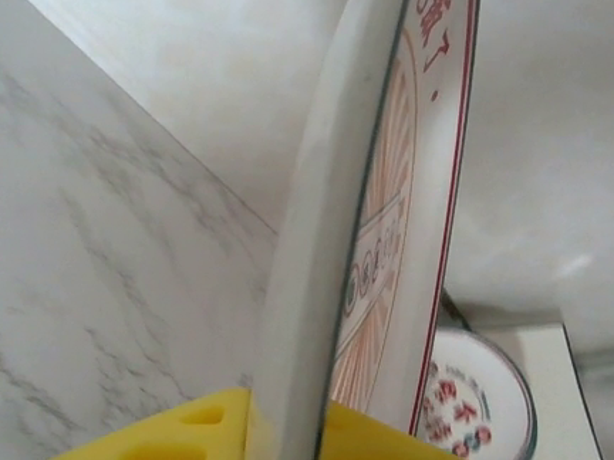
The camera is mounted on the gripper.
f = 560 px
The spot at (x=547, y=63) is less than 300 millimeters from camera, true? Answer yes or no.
No.
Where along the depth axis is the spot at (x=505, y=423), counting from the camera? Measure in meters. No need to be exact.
About 0.59 meters.
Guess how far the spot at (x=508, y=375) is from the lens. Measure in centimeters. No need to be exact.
About 61 centimeters.
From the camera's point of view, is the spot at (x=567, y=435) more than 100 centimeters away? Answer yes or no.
No.
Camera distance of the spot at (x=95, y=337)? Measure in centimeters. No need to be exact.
About 31 centimeters.
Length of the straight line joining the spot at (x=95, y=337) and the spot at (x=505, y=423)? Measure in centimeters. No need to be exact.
About 45 centimeters.
